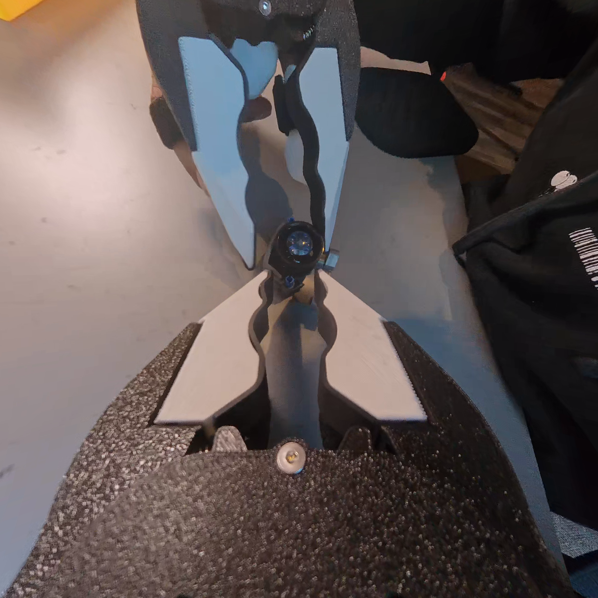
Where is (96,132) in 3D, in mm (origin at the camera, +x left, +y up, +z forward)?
(145, 119, 179)

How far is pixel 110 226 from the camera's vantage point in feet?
0.519

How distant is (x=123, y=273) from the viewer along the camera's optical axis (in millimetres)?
151

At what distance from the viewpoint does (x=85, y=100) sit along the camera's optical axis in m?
0.186

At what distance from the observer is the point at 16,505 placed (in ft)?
0.343

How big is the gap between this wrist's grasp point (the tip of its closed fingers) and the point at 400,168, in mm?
207

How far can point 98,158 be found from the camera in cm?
17.3

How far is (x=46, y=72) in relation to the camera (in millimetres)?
184

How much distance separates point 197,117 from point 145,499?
13.5 cm

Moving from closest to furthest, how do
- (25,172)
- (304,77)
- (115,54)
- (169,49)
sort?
(169,49)
(304,77)
(25,172)
(115,54)

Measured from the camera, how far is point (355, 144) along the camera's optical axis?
266 mm

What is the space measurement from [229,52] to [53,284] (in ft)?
0.480

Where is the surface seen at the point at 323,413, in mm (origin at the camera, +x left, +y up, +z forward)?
(-8, -37, 81)

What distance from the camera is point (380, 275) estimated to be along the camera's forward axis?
21.0 cm

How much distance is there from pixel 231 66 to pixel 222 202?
56 millimetres

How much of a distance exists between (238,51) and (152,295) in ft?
0.449

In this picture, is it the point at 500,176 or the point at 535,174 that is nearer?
the point at 535,174

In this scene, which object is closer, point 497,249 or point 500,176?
point 497,249

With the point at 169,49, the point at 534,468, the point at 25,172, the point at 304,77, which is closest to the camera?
the point at 169,49

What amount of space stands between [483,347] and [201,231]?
24.6cm

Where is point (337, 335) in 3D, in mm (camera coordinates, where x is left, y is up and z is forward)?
(-14, -13, 91)

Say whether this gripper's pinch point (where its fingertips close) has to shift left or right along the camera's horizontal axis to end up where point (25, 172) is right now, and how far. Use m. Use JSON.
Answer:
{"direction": "left", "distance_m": 0.169}

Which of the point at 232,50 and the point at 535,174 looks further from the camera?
the point at 535,174

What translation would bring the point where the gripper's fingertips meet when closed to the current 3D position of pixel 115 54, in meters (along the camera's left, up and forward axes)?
(0.154, 0.191, 0.058)

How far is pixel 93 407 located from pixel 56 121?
0.635 ft

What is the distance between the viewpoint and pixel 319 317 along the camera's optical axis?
111 mm

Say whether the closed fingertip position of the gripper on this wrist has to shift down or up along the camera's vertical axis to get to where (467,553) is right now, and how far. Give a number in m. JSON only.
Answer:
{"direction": "down", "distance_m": 0.055}
